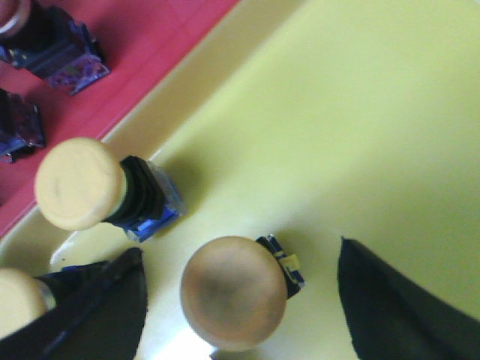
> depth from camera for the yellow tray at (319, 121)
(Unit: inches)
In camera coordinates, the yellow tray at (319, 121) has a depth of 8.2 inches.
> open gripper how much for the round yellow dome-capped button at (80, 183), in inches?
From the image, the width of the round yellow dome-capped button at (80, 183) is estimated at 1.5 inches.
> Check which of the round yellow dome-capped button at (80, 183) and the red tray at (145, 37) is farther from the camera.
Between the red tray at (145, 37) and the round yellow dome-capped button at (80, 183), the one that lies farther from the camera is the red tray.
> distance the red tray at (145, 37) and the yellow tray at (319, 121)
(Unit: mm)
The real-world distance between the red tray at (145, 37) and the yellow tray at (319, 121) is approximately 128 millimetres.
